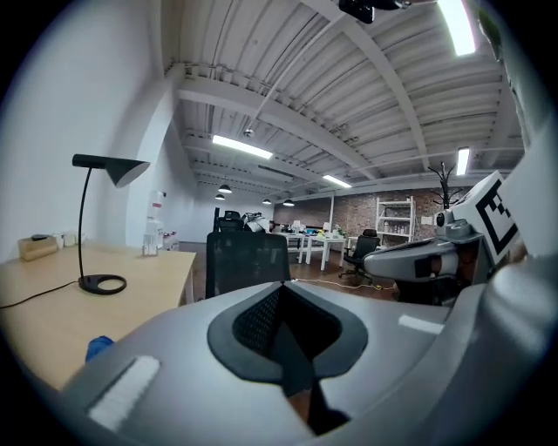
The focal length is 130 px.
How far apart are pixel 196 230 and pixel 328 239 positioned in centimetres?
468.7

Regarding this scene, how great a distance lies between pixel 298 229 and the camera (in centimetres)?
357.4

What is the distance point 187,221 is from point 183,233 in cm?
48.4

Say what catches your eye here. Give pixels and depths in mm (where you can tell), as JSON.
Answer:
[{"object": "chair", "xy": [246, 266], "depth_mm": 705}, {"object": "blue cloth", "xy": [98, 348]}]

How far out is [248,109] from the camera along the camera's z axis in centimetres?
155.8

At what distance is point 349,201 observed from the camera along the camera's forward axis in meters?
4.958

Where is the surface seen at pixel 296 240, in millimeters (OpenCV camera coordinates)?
(559, 740, 4481)

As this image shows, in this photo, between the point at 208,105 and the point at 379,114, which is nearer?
the point at 379,114

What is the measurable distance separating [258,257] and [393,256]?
71.8 centimetres

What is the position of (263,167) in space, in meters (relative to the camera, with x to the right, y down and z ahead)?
(-0.523, -1.691, 4.103)

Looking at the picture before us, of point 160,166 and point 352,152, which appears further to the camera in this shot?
point 352,152

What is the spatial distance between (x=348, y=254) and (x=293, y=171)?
3160mm

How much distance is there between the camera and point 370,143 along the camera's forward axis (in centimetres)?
241.5

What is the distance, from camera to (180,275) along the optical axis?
1.710 ft

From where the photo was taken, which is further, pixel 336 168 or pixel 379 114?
pixel 336 168

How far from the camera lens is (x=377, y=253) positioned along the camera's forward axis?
0.120m

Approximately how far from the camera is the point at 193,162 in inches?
163.69

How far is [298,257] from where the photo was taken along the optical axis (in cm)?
388.8
